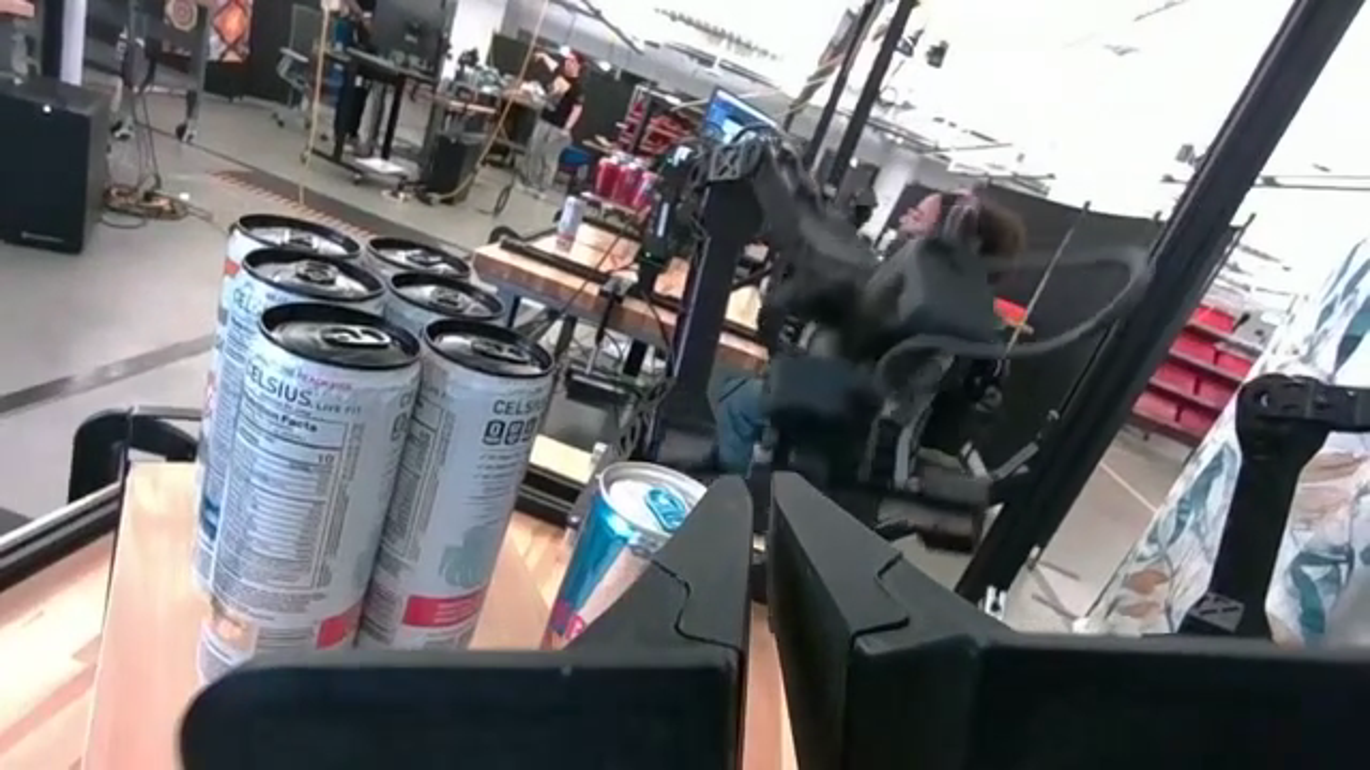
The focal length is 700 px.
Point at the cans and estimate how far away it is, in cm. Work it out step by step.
Pixel: (324, 471)
Edges: (225, 484), (382, 517)
Size in pixels = √((382 − 225)² + (517 − 484)²) = 160 px
True size ≈ 5.6 cm
Depth = focal length × true size / size in pixels = 700 × 5.6 / 160 = 24.5 cm
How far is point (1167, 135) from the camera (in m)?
4.454
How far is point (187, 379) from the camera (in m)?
2.374
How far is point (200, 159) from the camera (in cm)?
482.1
